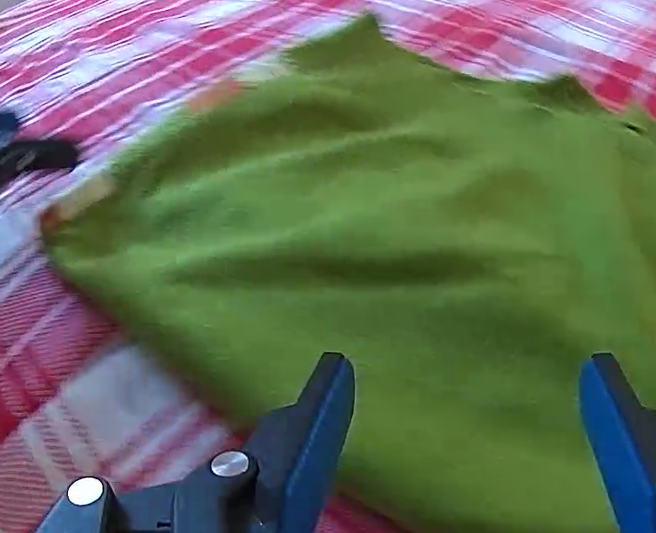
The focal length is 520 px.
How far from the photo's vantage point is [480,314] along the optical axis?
176mm

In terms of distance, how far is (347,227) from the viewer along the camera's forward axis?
211 millimetres

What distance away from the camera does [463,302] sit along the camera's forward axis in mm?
179

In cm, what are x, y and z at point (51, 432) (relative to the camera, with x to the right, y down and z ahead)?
(-10.7, 6.2, 16.7)

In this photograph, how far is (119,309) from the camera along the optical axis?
0.668ft

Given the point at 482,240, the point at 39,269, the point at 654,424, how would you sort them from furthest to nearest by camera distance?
the point at 39,269 → the point at 482,240 → the point at 654,424

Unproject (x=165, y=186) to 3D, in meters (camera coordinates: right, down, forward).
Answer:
(-0.083, -0.038, 0.250)

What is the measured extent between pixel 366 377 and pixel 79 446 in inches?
4.29

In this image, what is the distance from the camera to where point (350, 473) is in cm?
14.7

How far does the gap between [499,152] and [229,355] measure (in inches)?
6.82

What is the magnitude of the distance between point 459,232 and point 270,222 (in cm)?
7.9

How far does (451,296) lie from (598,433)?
94 millimetres

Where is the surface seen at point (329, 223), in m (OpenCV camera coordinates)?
(0.001, -0.017, 0.213)

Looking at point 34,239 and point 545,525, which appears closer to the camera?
point 545,525

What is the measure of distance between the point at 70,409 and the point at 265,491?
0.435 feet

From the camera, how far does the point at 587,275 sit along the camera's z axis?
188mm

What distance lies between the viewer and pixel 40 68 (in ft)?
1.378

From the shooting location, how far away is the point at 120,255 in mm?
230

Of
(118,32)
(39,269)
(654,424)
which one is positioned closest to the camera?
(654,424)

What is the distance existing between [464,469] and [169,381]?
0.109 metres

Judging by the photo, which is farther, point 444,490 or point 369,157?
point 369,157

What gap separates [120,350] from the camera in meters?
0.196

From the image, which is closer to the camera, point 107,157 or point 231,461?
point 231,461
